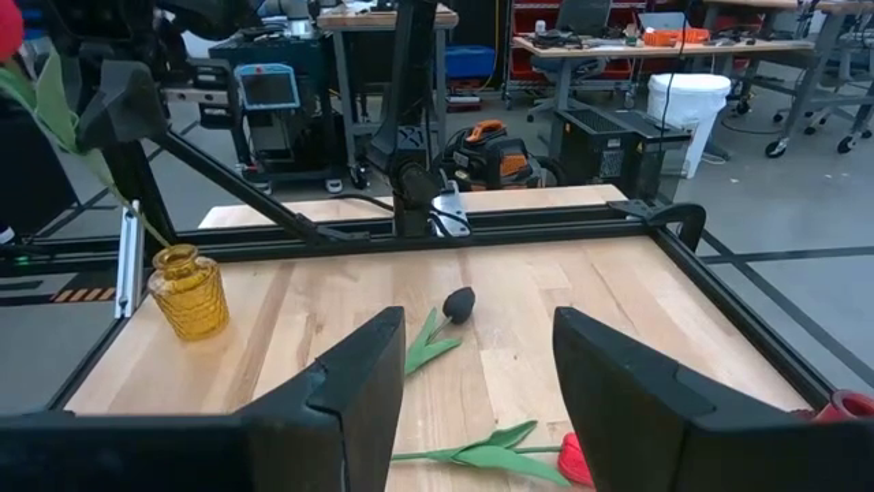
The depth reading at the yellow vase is 479 millimetres.
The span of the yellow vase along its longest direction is 108 millimetres.
